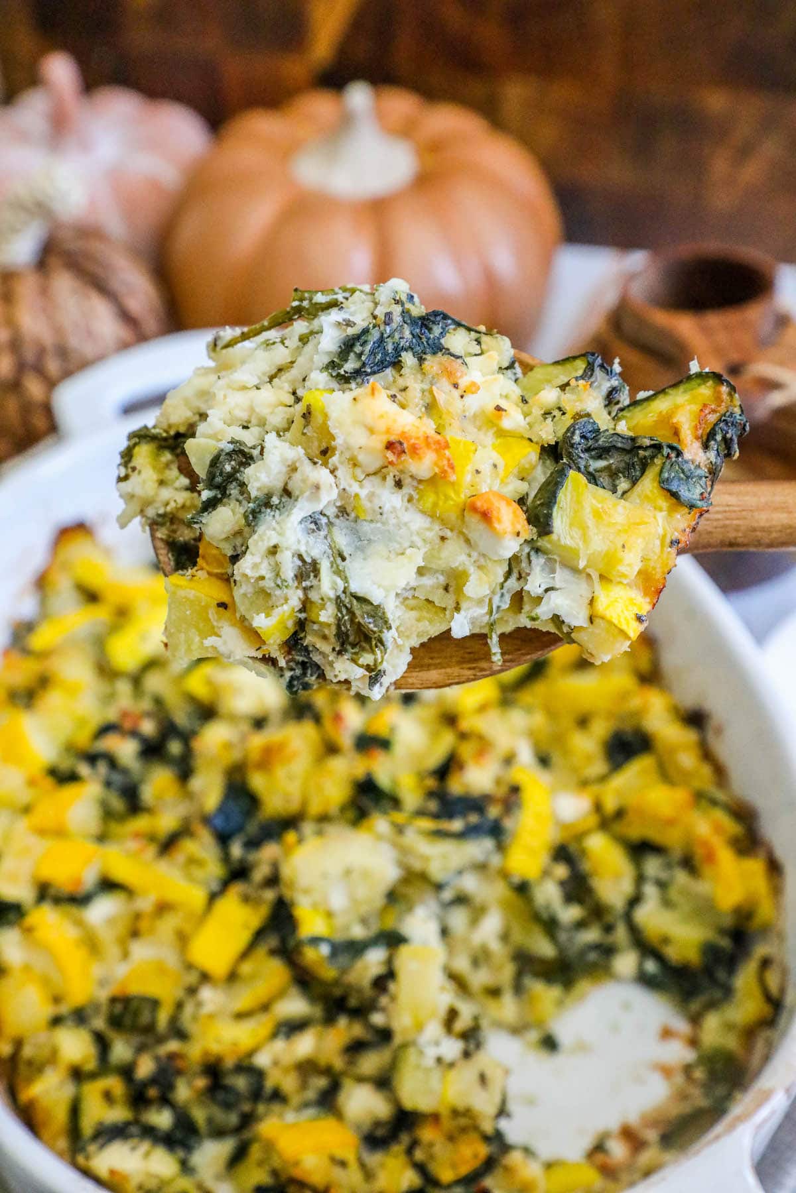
the casserole dish handle at (127, 382) depth value ... 43.8 centimetres
the pumpkin stem at (357, 154) → the spot at pixel (411, 901) length ... 26.3 centimetres
the spot at pixel (94, 872) depth from viewpoint ... 37.7 centimetres
camera range to the orange ceramic pumpkin at (365, 213) ... 51.3 centimetres
distant one of the spot at pixel (388, 901), the pumpkin stem at (357, 154) ... the pumpkin stem at (357, 154)
measured depth of the spoonful of casserole ... 28.8 centimetres
depth offset the spot at pixel (709, 228) relative to the spot at pixel (411, 901) ... 22.1 centimetres
